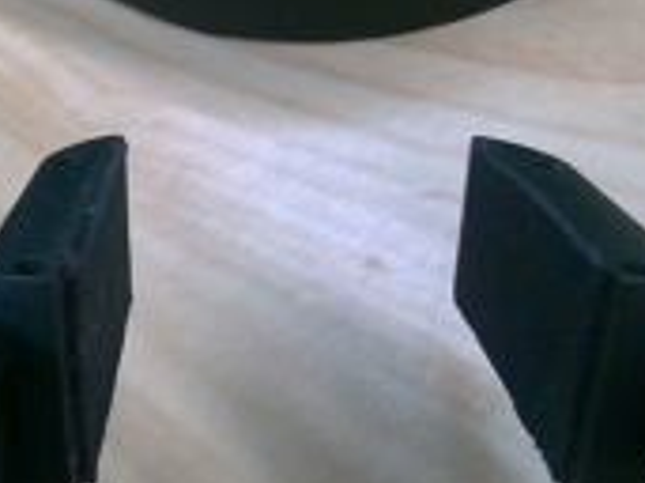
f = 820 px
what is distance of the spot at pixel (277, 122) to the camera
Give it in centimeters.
approx. 14.7 cm
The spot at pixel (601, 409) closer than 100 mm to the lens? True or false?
true
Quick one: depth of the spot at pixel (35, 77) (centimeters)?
approx. 15.5 cm
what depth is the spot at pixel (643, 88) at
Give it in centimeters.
approx. 14.5 cm
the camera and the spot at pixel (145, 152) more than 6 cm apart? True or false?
true
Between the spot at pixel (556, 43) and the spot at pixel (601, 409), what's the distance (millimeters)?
approx. 90 mm
